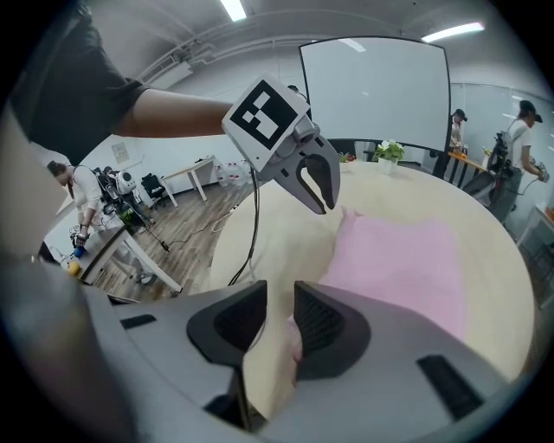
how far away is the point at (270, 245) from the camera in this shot 10.0 inches.
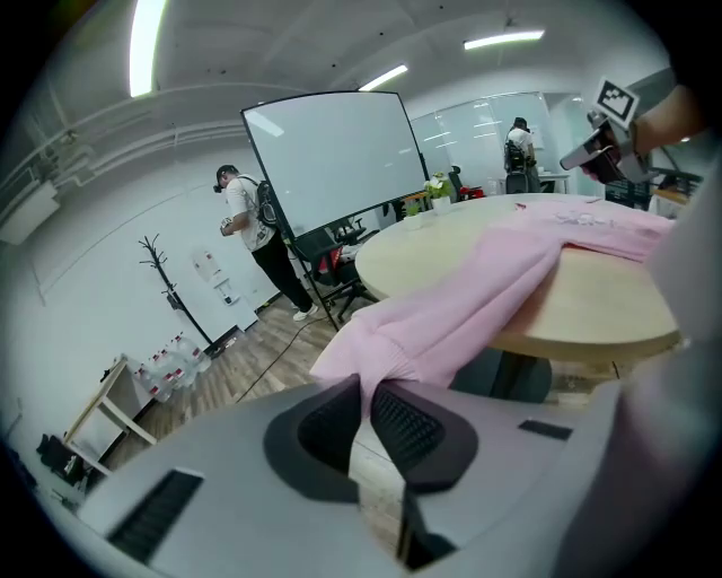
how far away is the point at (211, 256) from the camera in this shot 71.4 inches.
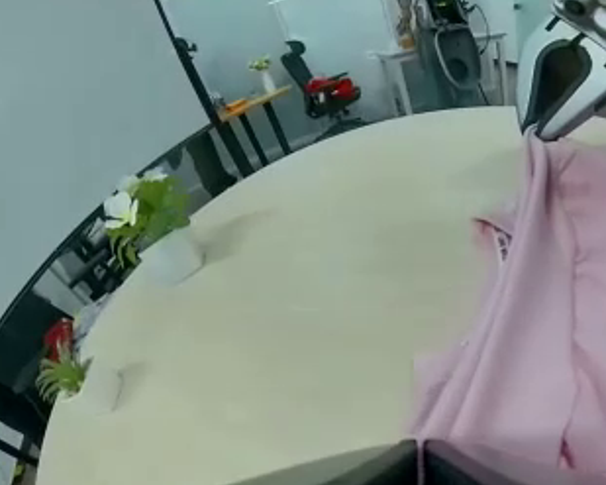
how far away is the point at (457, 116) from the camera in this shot 19.9 inches.
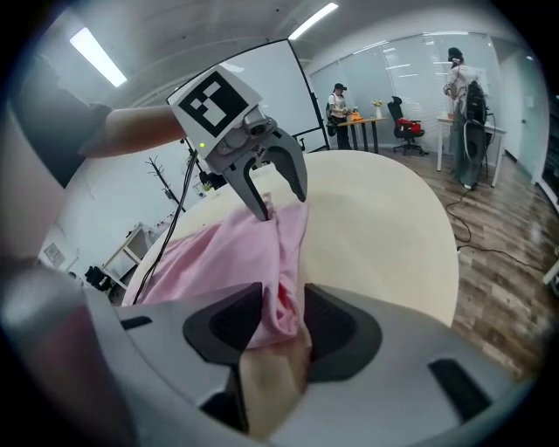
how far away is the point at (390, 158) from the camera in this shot 74.6 inches.
